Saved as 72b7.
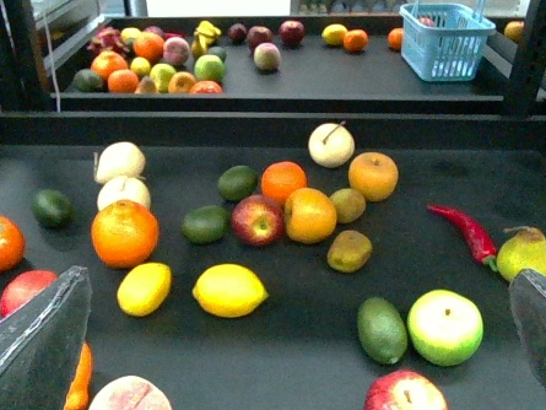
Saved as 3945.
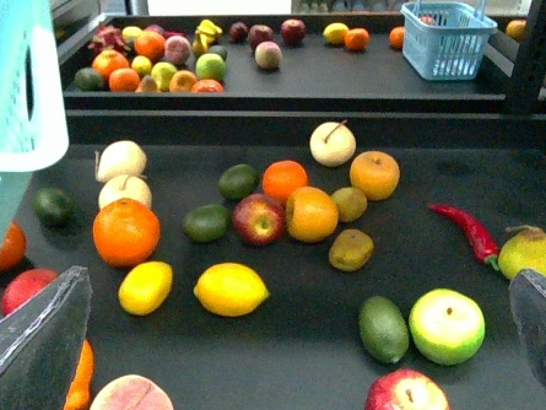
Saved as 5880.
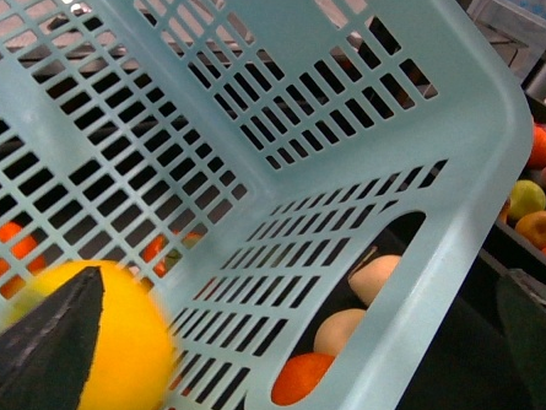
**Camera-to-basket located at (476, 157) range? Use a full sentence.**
The distance between the lens and the basket located at (476, 157) is 24.3 cm.

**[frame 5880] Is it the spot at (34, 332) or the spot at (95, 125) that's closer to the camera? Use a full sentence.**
Comparing the spot at (34, 332) and the spot at (95, 125), the smaller distance from the camera belongs to the spot at (34, 332).

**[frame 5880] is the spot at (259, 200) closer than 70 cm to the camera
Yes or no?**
yes

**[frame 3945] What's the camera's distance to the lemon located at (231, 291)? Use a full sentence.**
From the lens, the lemon located at (231, 291) is about 62.7 cm away.

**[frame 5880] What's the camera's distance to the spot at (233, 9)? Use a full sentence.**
The image puts the spot at (233, 9) at a depth of 30.4 cm.

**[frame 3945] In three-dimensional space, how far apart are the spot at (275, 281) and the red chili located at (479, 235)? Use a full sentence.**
A string stretched from the spot at (275, 281) to the red chili located at (479, 235) would measure 32.1 cm.

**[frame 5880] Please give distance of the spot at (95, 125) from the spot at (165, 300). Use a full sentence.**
The segment joining the spot at (95, 125) and the spot at (165, 300) has a length of 13.0 cm.

